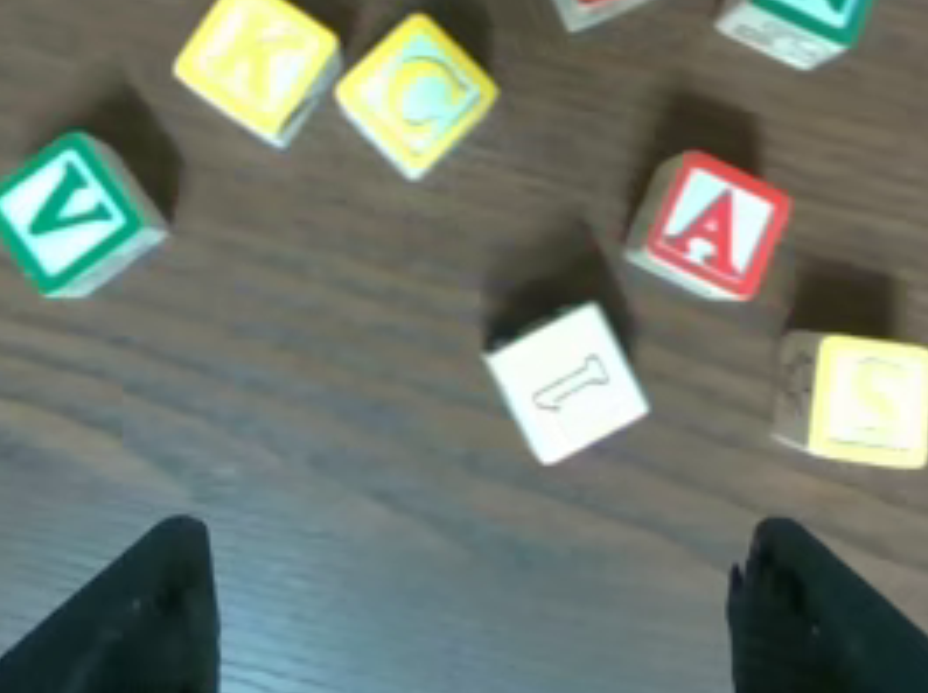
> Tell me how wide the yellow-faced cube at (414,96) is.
approximately 3.2 cm
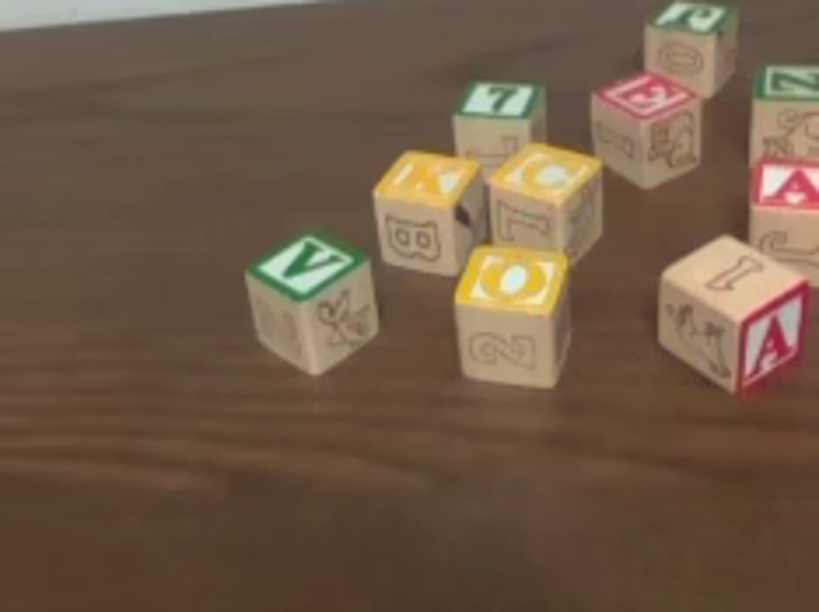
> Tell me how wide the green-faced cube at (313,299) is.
approximately 4.4 cm
